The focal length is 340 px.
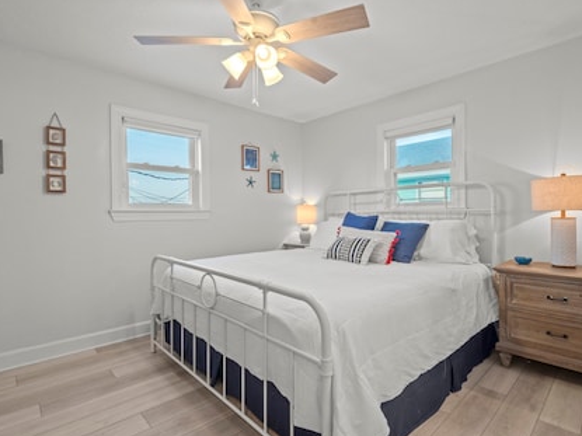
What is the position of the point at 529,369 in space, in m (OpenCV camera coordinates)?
(1.65, 1.05, 2.25)

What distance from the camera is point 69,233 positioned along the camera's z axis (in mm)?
2842

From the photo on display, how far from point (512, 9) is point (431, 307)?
6.40ft

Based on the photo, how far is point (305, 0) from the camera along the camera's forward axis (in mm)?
1997

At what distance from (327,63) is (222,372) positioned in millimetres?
2498

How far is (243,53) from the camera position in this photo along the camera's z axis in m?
2.07

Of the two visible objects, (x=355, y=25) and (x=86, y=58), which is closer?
(x=355, y=25)

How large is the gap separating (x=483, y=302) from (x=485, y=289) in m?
0.12

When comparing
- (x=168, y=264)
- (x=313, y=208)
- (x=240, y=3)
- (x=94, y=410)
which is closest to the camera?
(x=240, y=3)

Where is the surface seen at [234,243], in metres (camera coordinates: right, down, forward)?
(-0.62, 0.29, 3.87)

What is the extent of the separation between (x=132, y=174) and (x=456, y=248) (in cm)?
298

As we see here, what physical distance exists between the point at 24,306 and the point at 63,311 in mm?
259

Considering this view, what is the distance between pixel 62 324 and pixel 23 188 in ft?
3.62

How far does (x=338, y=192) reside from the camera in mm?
4001

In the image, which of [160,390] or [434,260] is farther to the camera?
[434,260]

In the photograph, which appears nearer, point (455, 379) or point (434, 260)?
point (455, 379)

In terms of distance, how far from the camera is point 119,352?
2776mm

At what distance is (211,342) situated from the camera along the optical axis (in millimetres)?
1959

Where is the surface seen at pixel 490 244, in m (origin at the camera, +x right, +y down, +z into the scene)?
(1.71, 0.23, 2.78)

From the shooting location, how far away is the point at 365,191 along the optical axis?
3.72 m

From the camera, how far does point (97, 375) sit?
2403mm

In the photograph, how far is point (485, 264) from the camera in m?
2.80

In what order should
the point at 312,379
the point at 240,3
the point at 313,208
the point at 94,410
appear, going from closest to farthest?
the point at 312,379, the point at 240,3, the point at 94,410, the point at 313,208
